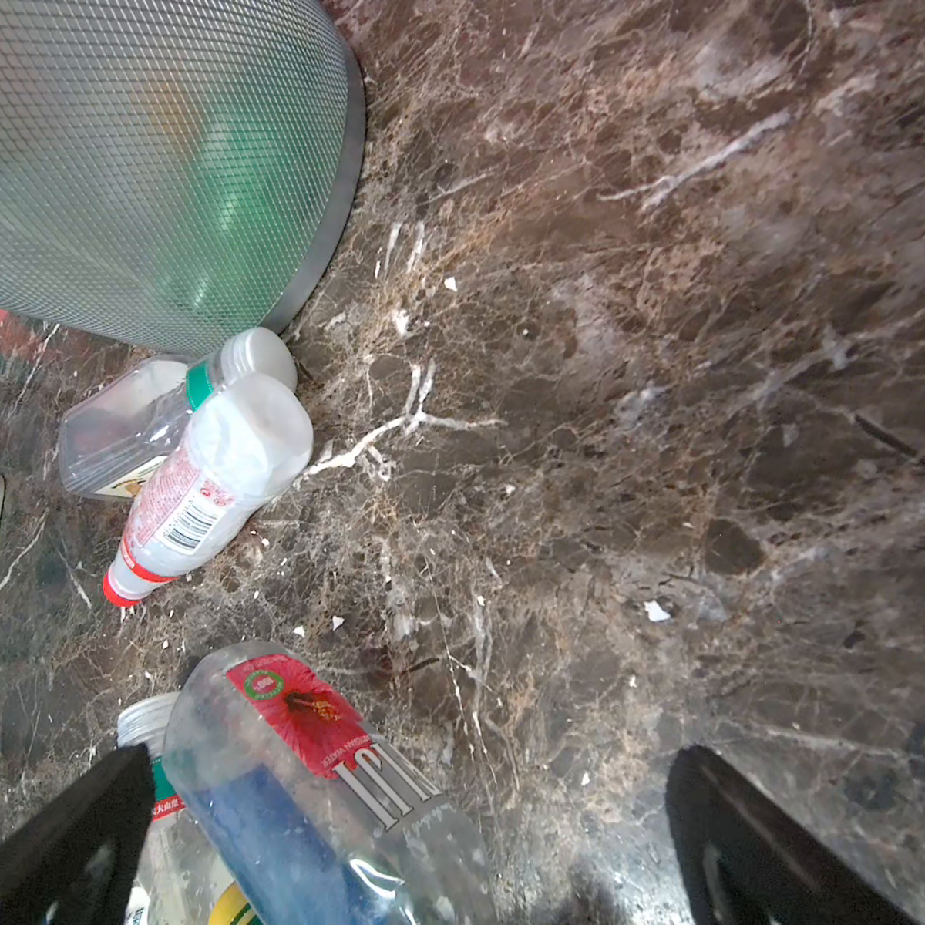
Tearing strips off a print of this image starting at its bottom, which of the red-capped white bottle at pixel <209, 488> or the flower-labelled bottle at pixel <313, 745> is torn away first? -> The flower-labelled bottle
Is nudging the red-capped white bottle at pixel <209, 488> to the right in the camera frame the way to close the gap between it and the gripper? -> Yes
